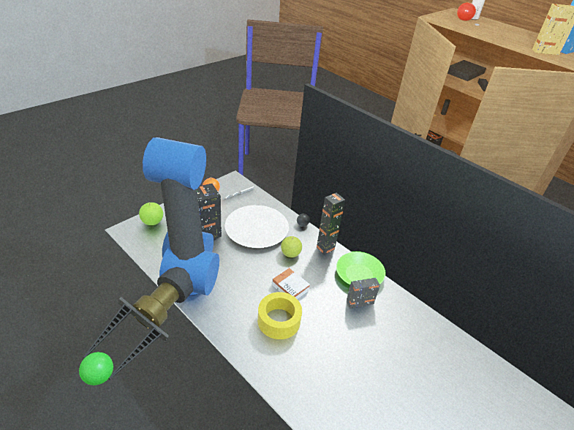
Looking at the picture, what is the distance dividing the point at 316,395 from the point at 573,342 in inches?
34.87

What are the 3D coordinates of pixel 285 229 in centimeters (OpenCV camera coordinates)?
(-0.4, 4.6, 140.8)

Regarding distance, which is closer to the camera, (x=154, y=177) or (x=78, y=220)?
(x=154, y=177)

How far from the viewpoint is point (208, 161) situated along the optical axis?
282.8 cm

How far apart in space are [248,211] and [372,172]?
50.8 cm

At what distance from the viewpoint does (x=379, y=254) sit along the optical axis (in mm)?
1809

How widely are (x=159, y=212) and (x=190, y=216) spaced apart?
458 mm

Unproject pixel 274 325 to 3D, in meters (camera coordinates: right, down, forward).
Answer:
(-0.031, 0.274, 1.085)

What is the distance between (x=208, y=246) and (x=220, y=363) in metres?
0.778

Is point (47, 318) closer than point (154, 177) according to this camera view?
No

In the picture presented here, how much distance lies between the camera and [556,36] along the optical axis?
179.3cm

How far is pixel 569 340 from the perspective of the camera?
1359 millimetres

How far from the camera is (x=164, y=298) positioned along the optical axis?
2.966 ft

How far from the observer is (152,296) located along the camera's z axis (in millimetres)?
901

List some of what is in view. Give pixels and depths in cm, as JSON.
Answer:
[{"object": "box", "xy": [363, 292], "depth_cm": 117.3}, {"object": "ball", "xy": [96, 368], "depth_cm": 77.0}, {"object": "plate", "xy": [257, 226], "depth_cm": 142.6}]

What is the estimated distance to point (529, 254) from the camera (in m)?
1.338

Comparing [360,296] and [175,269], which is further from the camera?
[360,296]

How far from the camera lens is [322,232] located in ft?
4.324
